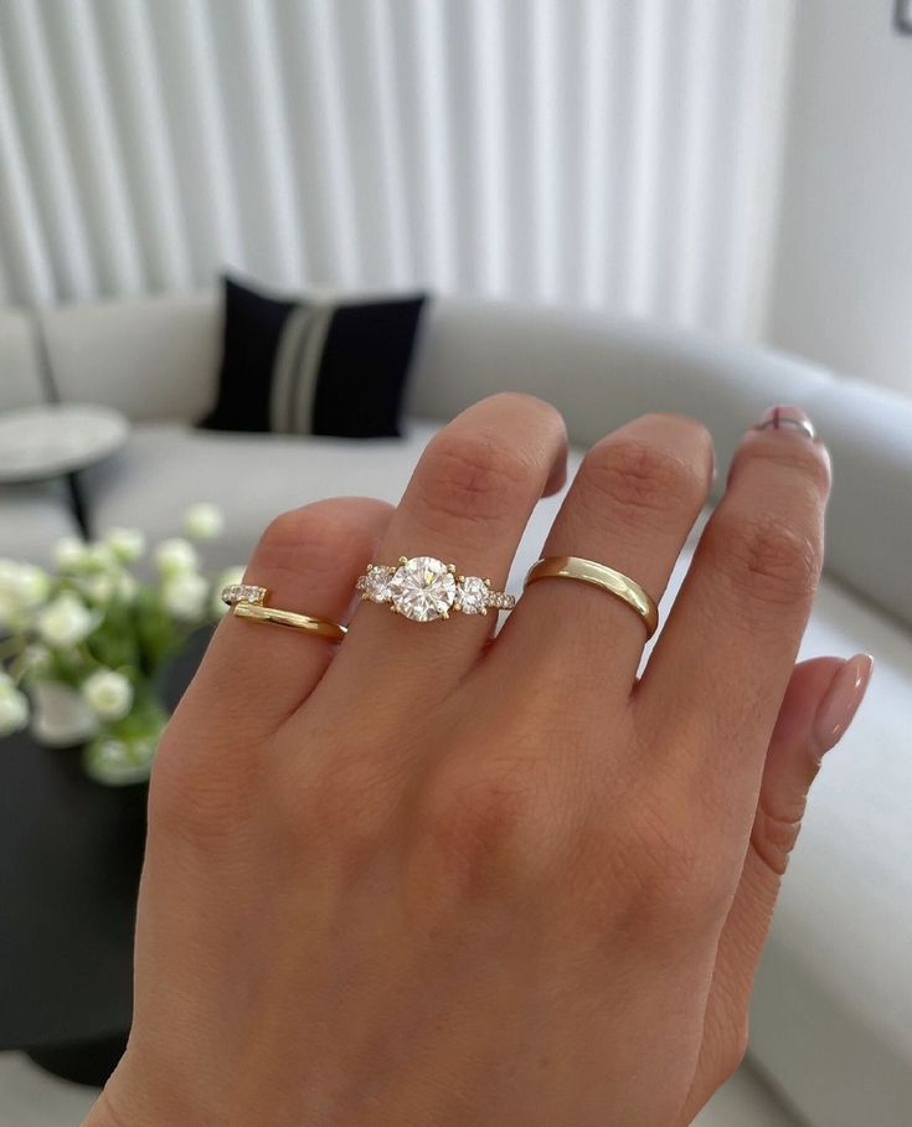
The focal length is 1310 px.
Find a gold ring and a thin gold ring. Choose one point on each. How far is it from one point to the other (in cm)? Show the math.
Gold ring: at (429, 590), depth ≈ 17.1 cm
Thin gold ring: at (599, 581), depth ≈ 17.4 cm
Offset in the image plane ≈ 2.3 cm
Depth offset = 17.4 − 17.1 = 0.3 cm
Distance = √(offset in the image plane² + depth offset²) = √(2.3² + 0.3²) = 2.3 cm
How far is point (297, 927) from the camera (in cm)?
17.2
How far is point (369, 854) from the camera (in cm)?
17.3
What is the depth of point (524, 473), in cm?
18.0
